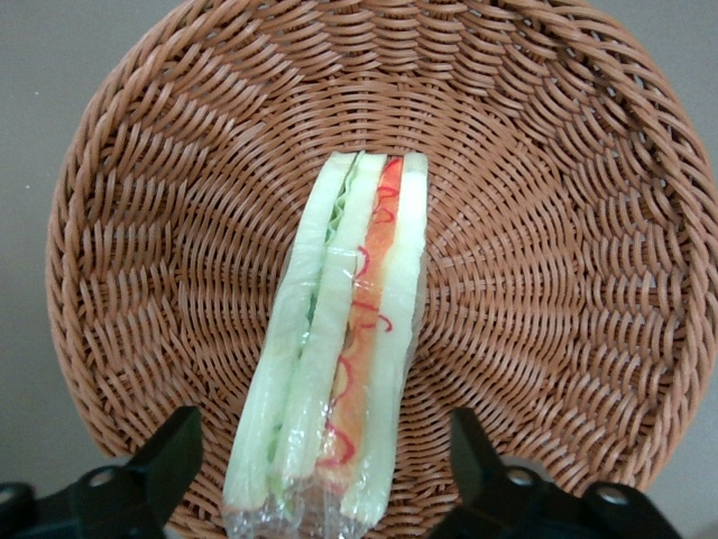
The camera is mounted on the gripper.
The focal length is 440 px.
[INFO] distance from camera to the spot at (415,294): 15.2 cm
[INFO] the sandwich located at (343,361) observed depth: 13.7 cm
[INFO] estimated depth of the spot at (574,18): 16.7 cm
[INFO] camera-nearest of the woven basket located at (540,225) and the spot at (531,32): The spot at (531,32)
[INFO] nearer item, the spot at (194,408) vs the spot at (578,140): The spot at (194,408)
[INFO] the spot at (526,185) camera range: 21.4 cm
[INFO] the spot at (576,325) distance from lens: 21.8 cm
